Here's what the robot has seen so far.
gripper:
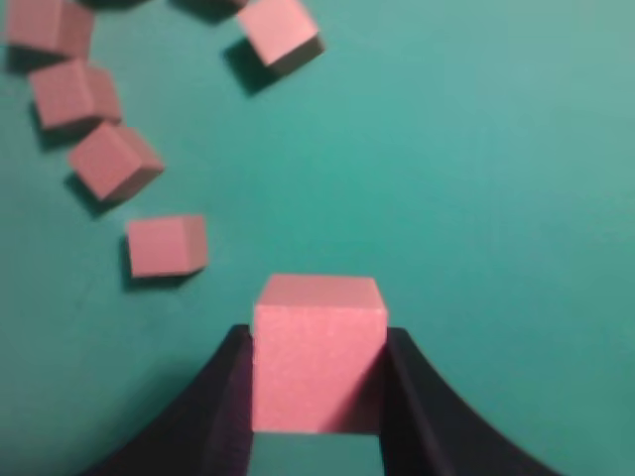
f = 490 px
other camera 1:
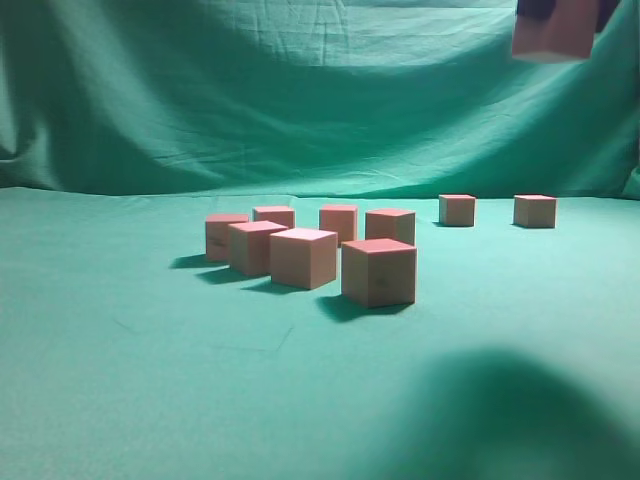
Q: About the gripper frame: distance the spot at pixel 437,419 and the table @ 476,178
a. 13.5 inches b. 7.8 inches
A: b.
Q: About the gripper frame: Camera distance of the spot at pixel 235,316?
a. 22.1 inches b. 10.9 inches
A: b.
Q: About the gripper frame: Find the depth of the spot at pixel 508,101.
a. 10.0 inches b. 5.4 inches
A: a.
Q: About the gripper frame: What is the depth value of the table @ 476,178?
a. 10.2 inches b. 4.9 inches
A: a.
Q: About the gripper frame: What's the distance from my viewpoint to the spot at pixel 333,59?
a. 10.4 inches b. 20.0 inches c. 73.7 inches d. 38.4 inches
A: a.
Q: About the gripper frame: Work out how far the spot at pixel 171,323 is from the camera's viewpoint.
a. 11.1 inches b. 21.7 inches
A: a.
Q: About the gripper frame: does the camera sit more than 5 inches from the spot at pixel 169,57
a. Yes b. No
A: a.
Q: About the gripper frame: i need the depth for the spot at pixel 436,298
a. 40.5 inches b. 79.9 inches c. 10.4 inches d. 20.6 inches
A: c.
